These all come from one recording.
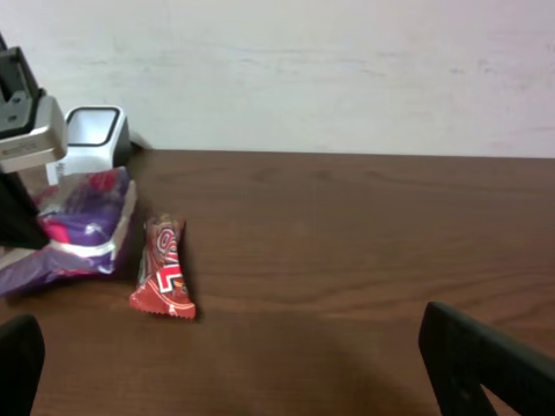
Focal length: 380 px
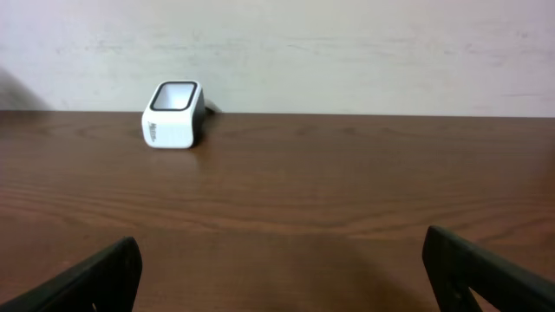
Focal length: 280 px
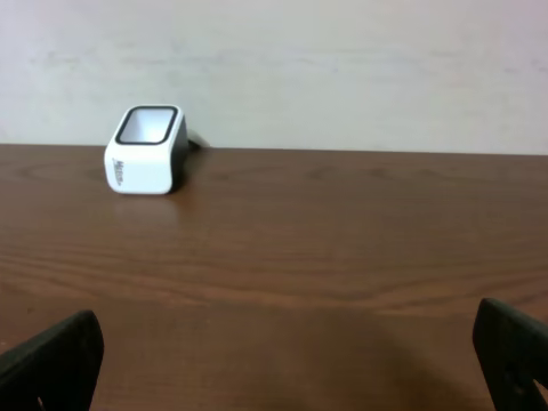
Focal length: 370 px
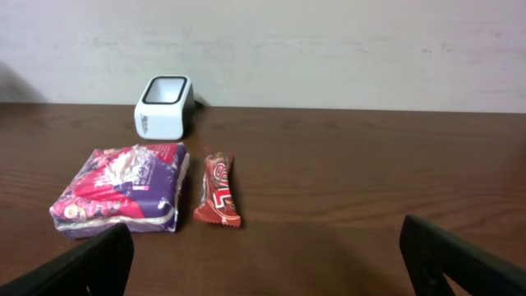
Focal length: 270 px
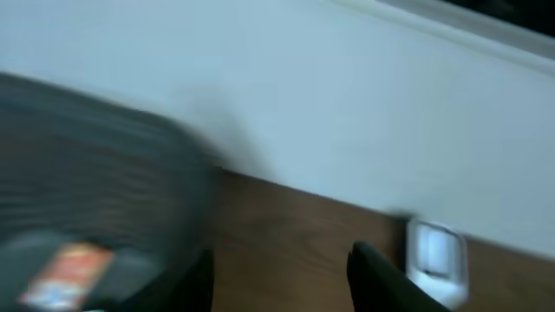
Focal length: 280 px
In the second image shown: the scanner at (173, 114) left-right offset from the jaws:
0.17 meters left
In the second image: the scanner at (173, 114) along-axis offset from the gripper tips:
0.37 meters
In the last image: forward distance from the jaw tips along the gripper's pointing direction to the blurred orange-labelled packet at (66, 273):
0.17 meters
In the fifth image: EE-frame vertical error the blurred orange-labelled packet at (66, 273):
0.21 meters down
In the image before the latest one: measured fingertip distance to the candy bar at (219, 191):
0.22 meters
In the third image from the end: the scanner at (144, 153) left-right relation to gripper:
left
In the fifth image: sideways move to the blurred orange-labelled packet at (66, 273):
0.26 meters left
